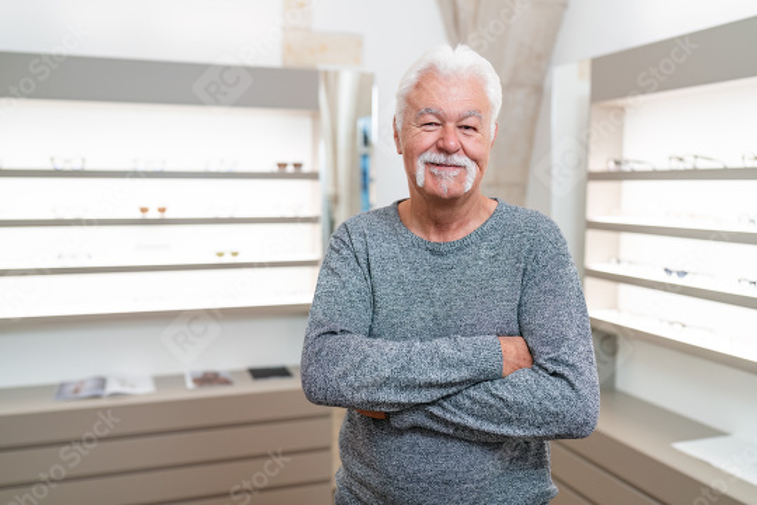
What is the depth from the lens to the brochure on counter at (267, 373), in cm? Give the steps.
Opposite edges: (249, 374), (291, 371)
Real size parallel to the image plane ~ 24.1 cm
Apparent size = sqrt((291 - 249)**2 + (374 - 371)**2) = 42 px
Focal length ~ 690 px
Depth = focal length * real size / apparent size = 690 * 24.1 / 42 = 395.9 cm
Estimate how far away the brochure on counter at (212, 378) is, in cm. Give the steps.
Opposite edges: (185, 381), (231, 377)
Real size parallel to the image plane ~ 25.8 cm
Apparent size = sqrt((231 - 185)**2 + (381 - 377)**2) = 46 px
Depth = focal length * real size / apparent size = 690 * 25.8 / 46 = 387.0 cm
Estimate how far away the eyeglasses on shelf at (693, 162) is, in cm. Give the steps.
Opposite edges: (667, 162), (725, 163)
Real size parallel to the image plane ~ 26.0 cm
Apparent size = sqrt((725 - 667)**2 + (163 - 162)**2) = 58 px
Depth = focal length * real size / apparent size = 690 * 26.0 / 58 = 309.3 cm
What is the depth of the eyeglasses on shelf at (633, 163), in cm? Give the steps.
Opposite edges: (606, 164), (653, 164)
Real size parallel to the image plane ~ 23.2 cm
Apparent size = 653 - 606 = 47 px
Depth = focal length * real size / apparent size = 690 * 23.2 / 47 = 340.6 cm
